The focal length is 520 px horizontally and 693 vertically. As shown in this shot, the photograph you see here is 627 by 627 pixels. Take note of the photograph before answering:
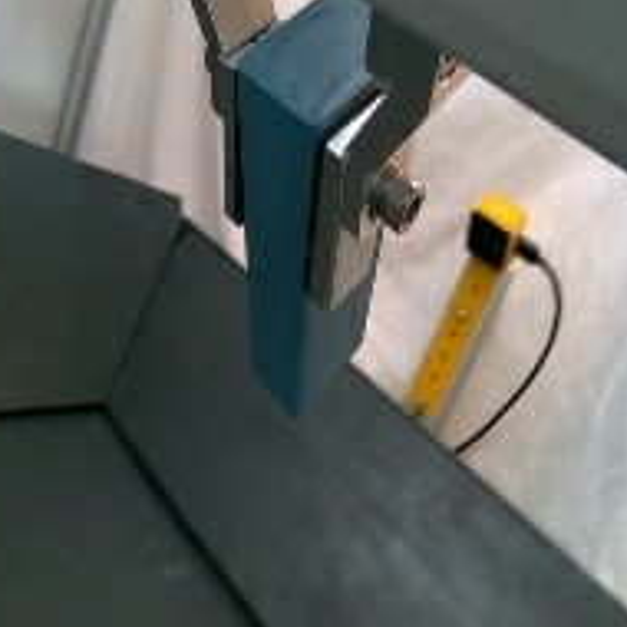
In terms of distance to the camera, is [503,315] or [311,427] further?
[503,315]

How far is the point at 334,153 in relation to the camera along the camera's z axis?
0.10 m

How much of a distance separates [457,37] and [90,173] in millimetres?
566

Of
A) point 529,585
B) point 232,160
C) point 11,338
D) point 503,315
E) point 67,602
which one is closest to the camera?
point 232,160

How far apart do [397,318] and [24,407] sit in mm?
414

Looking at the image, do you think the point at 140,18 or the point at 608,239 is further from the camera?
the point at 140,18

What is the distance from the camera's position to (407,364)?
2.017 ft

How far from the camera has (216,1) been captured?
0.11 meters

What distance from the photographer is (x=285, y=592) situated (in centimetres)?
42.5

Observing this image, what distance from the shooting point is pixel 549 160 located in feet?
1.87

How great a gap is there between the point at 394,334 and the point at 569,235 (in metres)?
0.20

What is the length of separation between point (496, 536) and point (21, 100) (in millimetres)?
890

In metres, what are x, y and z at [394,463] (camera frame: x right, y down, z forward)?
(0.074, 0.104, 0.482)

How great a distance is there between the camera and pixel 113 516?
427 mm

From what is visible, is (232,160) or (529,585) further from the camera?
(529,585)

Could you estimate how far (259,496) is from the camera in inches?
18.50

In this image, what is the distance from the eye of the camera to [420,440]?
49.4 centimetres

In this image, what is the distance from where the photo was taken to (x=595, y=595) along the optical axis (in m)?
0.42

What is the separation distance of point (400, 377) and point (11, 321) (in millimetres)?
418

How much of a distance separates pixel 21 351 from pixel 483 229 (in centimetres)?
44.5

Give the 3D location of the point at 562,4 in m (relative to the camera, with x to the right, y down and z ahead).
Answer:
(0.027, -0.025, 0.059)

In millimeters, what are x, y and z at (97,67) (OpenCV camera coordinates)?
(-390, -334, 907)

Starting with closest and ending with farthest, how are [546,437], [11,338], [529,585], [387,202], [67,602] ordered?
[387,202], [67,602], [529,585], [11,338], [546,437]
